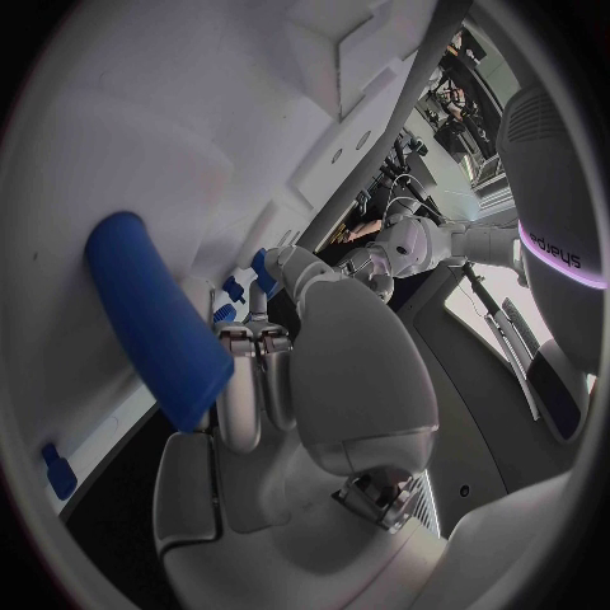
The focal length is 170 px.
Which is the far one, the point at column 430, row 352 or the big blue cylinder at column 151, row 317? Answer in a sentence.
For the point at column 430, row 352 versus the big blue cylinder at column 151, row 317, the deeper object is the point at column 430, row 352.

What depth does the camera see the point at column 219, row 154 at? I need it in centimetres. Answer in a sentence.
From the lens, the point at column 219, row 154 is about 4.2 centimetres away.

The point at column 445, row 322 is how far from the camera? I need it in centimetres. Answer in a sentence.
The camera is separated from the point at column 445, row 322 by 188.1 centimetres.

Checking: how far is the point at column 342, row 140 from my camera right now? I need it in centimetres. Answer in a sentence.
The point at column 342, row 140 sits 10.6 centimetres from the camera.

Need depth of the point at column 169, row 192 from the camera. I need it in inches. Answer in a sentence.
The point at column 169, row 192 sits 1.3 inches from the camera.

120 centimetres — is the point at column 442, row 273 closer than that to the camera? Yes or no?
no

